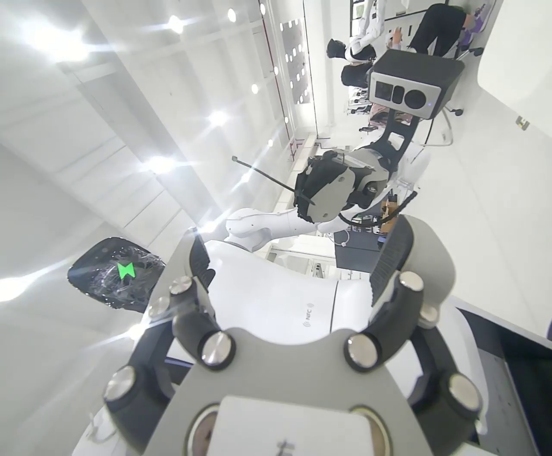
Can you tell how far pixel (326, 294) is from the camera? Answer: Approx. 0.36 m
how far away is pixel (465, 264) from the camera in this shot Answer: Approx. 1.68 m
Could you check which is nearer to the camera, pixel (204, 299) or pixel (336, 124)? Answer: Pixel (204, 299)
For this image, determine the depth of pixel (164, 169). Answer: Approx. 4.19 m
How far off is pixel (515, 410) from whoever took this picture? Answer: Approx. 0.39 m
